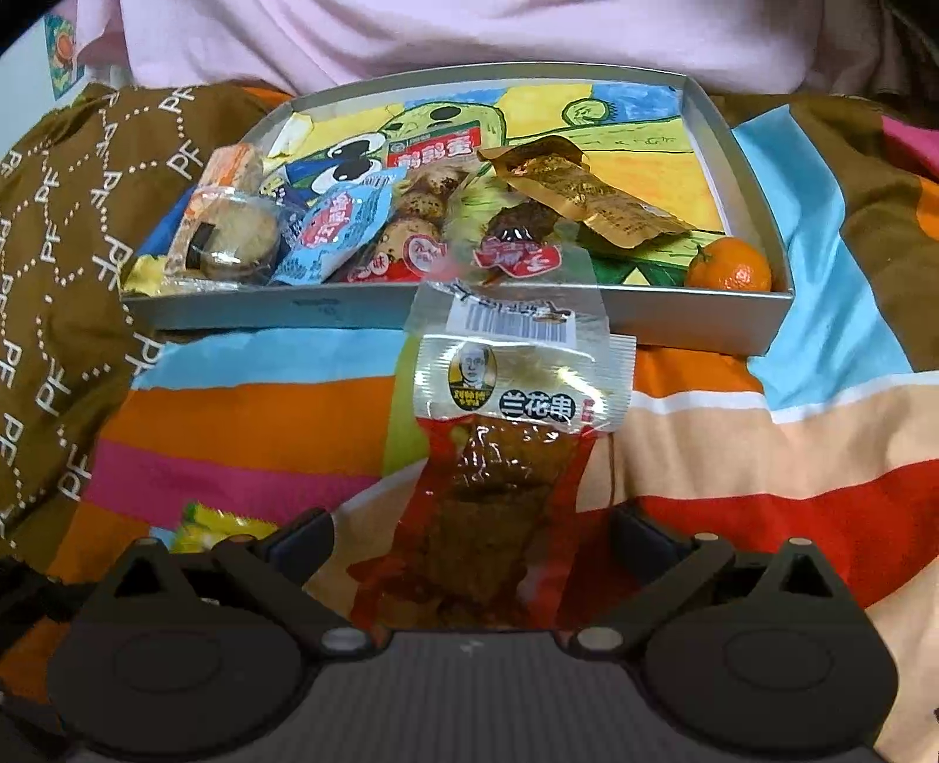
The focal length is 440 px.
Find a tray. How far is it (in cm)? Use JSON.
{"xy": [669, 316], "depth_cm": 13.5}
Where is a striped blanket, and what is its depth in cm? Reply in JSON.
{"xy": [816, 438], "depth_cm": 12.7}
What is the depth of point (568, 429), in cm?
14.6
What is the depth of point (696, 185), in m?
0.197
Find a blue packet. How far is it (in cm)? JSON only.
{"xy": [350, 213], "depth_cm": 19.2}
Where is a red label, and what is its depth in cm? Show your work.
Location: (520, 258)
Opposite edges: (474, 254), (560, 262)
Size in pixels = √((560 - 474)² + (262 - 254)²) = 86 px
Physical size ≈ 2.9 cm
Distance = focal length × physical size / size in pixels = 440 × 2.9 / 86 = 14.8 cm
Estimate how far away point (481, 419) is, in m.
0.154
